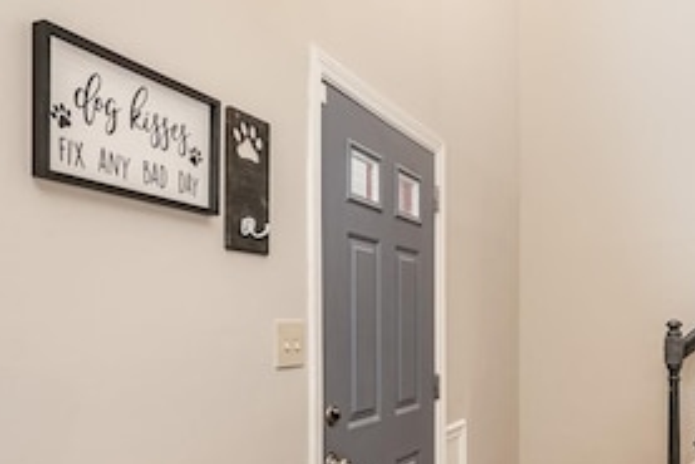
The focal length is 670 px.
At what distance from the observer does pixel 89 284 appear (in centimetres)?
133

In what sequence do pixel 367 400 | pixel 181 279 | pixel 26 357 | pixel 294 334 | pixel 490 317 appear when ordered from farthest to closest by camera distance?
pixel 490 317 → pixel 367 400 → pixel 294 334 → pixel 181 279 → pixel 26 357

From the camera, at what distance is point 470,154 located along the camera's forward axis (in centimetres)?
330

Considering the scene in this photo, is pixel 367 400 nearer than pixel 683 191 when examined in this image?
Yes

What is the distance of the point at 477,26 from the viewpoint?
3507 mm

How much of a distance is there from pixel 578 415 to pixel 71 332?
3.19 meters

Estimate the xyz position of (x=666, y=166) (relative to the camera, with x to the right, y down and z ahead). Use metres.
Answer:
(1.82, -0.36, 3.70)

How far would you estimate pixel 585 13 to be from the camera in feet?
13.3

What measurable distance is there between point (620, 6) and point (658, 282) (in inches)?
63.5

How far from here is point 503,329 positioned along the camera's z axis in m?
3.68

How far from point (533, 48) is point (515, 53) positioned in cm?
12

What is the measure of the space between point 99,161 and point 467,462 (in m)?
2.29

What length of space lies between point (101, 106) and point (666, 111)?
10.9ft

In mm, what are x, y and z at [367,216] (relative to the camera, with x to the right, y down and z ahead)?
(85, -37, 2297)

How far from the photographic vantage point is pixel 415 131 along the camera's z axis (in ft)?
8.79

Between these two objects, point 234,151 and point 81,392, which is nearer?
point 81,392

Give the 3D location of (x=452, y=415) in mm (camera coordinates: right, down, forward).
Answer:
(485, 829, 2911)

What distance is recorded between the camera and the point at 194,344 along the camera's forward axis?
155 centimetres

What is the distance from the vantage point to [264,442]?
5.68ft

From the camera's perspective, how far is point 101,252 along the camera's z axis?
1364 millimetres

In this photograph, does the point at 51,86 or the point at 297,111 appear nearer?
the point at 51,86

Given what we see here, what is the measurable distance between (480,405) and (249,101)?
2095 millimetres

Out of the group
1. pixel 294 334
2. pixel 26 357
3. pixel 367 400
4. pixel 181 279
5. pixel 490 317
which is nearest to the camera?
pixel 26 357
